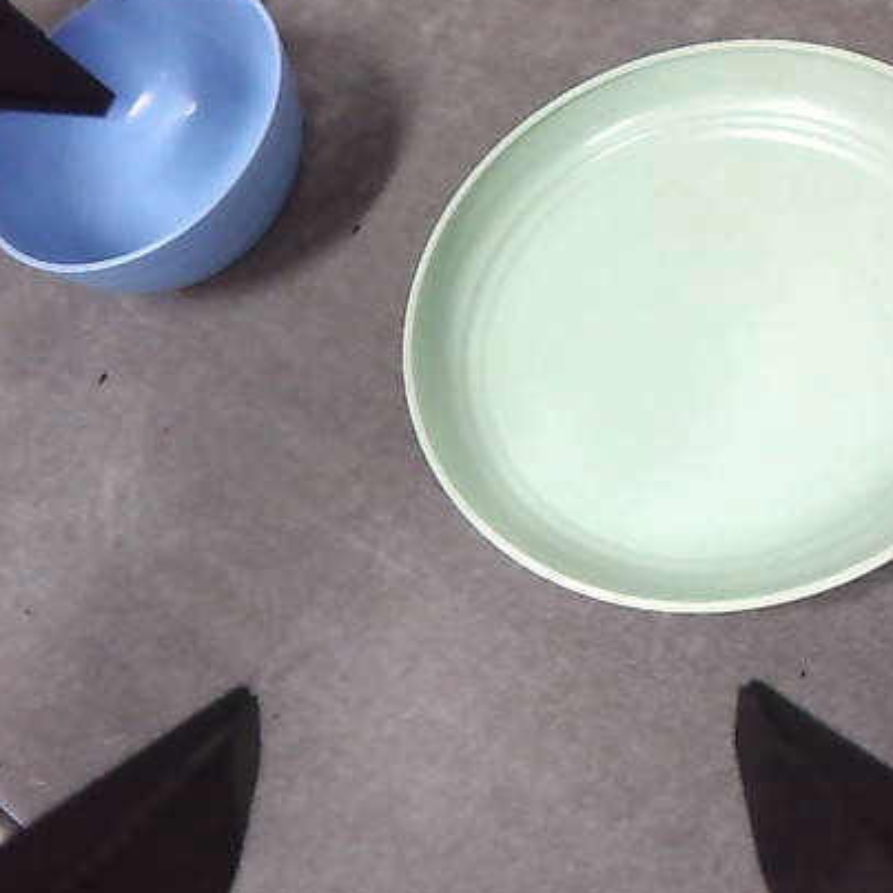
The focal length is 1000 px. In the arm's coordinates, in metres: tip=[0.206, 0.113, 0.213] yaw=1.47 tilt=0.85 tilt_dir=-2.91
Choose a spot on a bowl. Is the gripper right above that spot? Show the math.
Bowl: at (147, 136)
Spot straight below the gripper: (717, 840)
Error right in the picture ≈ -0.218 m
Error up in the picture ≈ 0.291 m
Picture right, in the arm's axes = (cos(yaw), sin(yaw)) = (cos(1.47), sin(1.47)) = (0.101, 0.995)
Picture up, in the arm's axes = (-sin(yaw), cos(yaw)) = (-0.995, 0.101)
Move = error right * picture right + error up * picture up = -0.218 * (0.101, 0.995) + 0.291 * (-0.995, 0.101) = (-0.312, -0.188) m
New position = tip + move = (0.206, 0.113) + (-0.312, -0.188) = (-0.106, -0.075) m
Distance to move = sqrt((-0.312)^2 + (-0.188)^2) = 0.364 m
Lined up (within 0.02 m)? 0.364 >= 0.02, so no
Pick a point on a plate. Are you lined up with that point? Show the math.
Plate: at (732, 315)
Spot straight below the gripper: (717, 840)
Error right in the picture ≈ 0.019 m
Error up in the picture ≈ 0.168 m
Picture right, in the arm's axes = (cos(yaw), sin(yaw)) = (cos(1.47), sin(1.47)) = (0.101, 0.995)
Picture up, in the arm's axes = (-sin(yaw), cos(yaw)) = (-0.995, 0.101)
Move = error right * picture right + error up * picture up = 0.019 * (0.101, 0.995) + 0.168 * (-0.995, 0.101) = (-0.165, 0.036) m
New position = tip + move = (0.206, 0.113) + (-0.165, 0.036) = (0.041, 0.149) m
Distance to move = sqrt((-0.165)^2 + 0.036^2) = 0.169 m
Lined up (within 0.02 m)? 0.169 >= 0.02, so no
